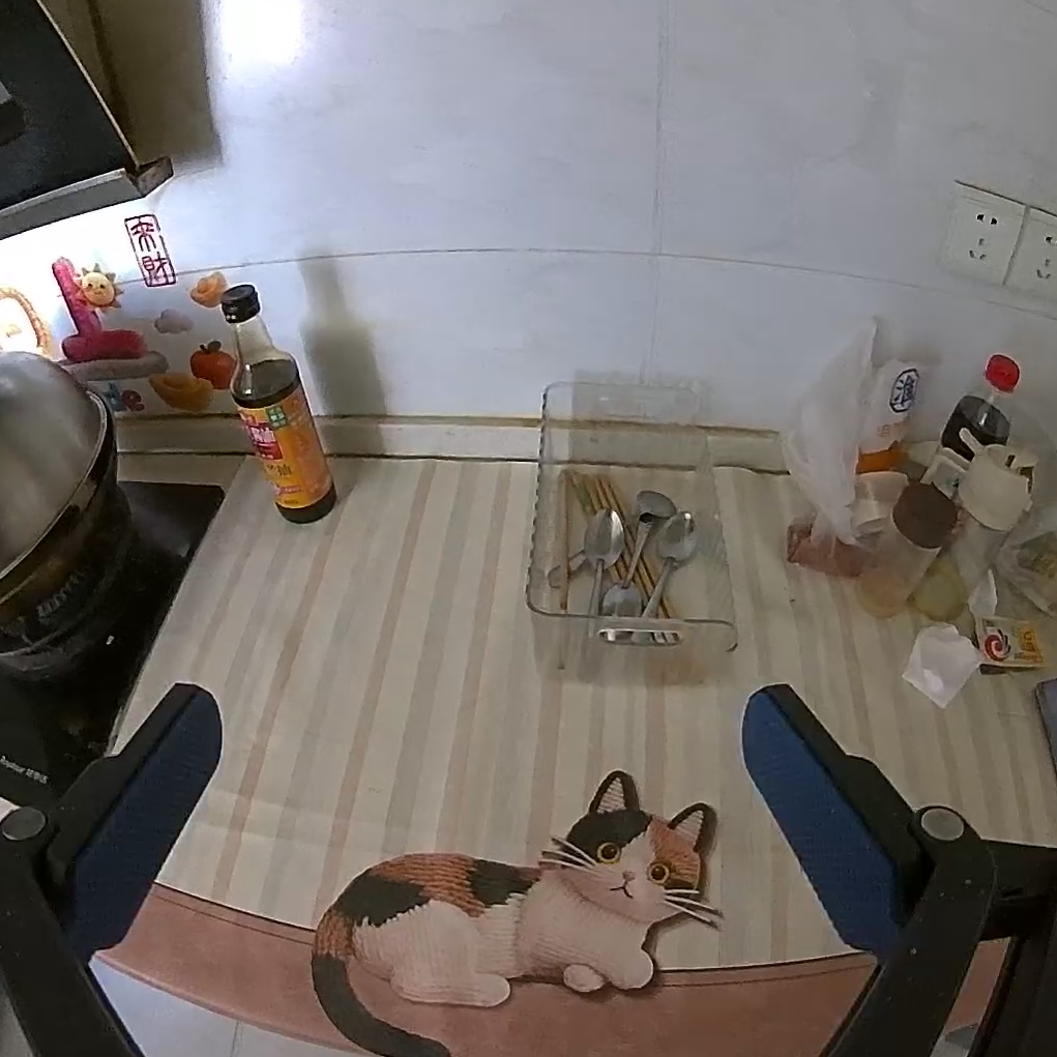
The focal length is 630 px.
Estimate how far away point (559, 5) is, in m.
0.33
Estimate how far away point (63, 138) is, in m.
0.35
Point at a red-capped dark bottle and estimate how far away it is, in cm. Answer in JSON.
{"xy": [985, 410], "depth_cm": 40.0}
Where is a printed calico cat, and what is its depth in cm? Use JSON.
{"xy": [511, 926], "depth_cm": 34.6}
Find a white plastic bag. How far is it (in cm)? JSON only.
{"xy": [852, 422], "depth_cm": 45.7}
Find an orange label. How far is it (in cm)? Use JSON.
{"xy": [279, 422], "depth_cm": 52.2}
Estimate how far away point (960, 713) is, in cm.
39.6
